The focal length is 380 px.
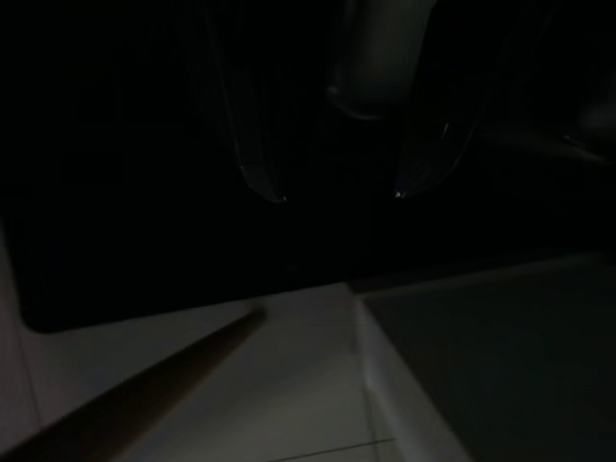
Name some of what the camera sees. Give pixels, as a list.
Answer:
- slanted brown wooden table leg (134,395)

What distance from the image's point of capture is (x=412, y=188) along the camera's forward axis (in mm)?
102

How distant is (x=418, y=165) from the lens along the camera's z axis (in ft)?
0.300
